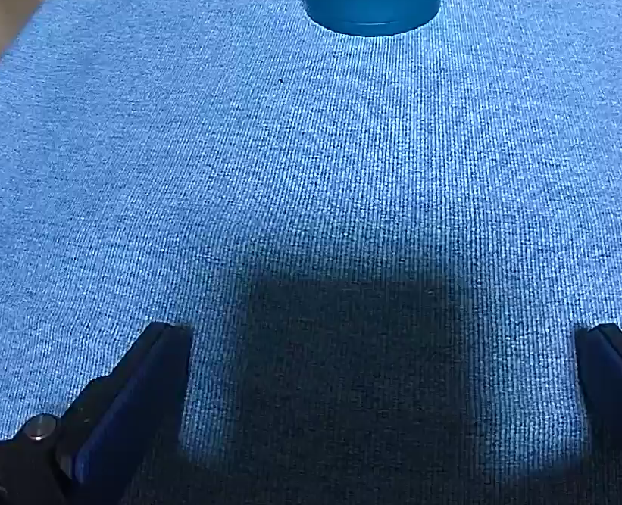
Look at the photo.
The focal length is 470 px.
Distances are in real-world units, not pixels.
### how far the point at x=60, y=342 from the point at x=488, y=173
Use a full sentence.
A string stretched from the point at x=60, y=342 to the point at x=488, y=173 would measure 0.147 m.

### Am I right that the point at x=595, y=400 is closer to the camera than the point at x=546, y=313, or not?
Yes.

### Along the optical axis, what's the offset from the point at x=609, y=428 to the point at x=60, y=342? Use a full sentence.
Depth-wise, the point at x=60, y=342 exceeds the point at x=609, y=428 by 0.044 m.

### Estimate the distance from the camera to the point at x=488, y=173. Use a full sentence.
In this image, the depth of the point at x=488, y=173 is roughly 0.140 m.

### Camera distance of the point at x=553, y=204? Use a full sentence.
The depth of the point at x=553, y=204 is 0.131 m.

